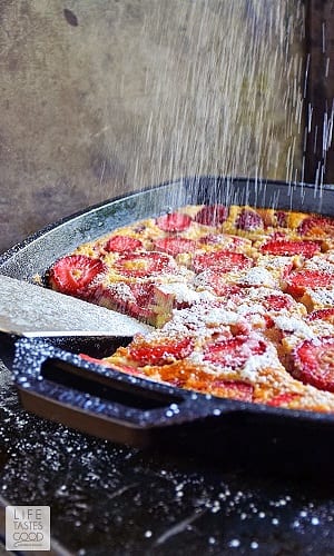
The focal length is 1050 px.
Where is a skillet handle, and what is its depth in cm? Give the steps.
Location: (99, 396)
Edges: (12, 369), (213, 414)
Size in the image = √((213 − 12)² + (414 − 369)²) = 206 px
Real size ≈ 8.5 cm
Depth = focal length × real size ÷ size in the image = 1050 × 8.5 ÷ 206 = 43.3 cm
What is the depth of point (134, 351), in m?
0.53
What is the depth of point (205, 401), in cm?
42.5
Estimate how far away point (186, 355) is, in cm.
52.5
